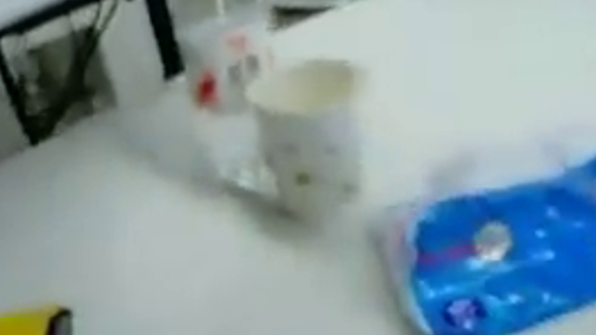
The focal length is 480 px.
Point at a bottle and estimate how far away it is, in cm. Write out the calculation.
Location: (223, 26)
Edges: (185, 57), (270, 45)
Span in pixels = √((270 − 185)² + (57 − 45)²) = 86 px
Actual span ≈ 5.4 cm
Distance = focal length × actual span / span in pixels = 480 × 5.4 / 86 = 30.1 cm
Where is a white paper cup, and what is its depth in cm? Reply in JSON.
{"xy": [320, 145], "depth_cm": 25.3}
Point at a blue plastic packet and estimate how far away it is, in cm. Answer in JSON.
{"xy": [501, 259], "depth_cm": 21.7}
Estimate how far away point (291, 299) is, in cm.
23.0
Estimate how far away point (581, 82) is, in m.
0.396
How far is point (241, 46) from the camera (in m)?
0.286
